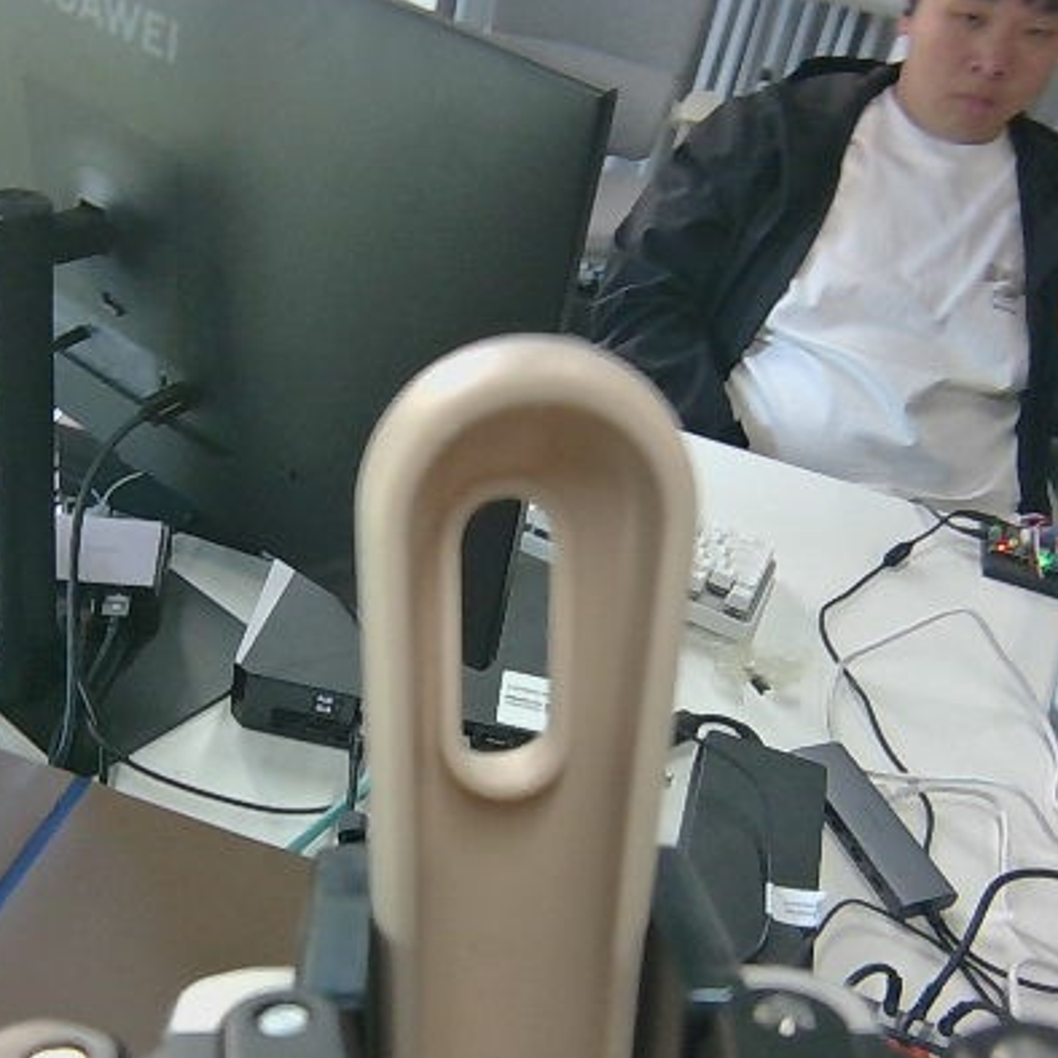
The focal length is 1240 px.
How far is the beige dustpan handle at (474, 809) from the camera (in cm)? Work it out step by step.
Physical span ≈ 3.1 cm
Endpoints: (371, 809), (656, 809)
Apparent span = 656 - 371 = 285 px
Distance from the camera = focal length × physical span / apparent span = 1240 × 3.1 / 285 = 13.5 cm
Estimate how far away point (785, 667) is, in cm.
94.4
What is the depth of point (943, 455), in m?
1.408
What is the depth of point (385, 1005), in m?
0.136
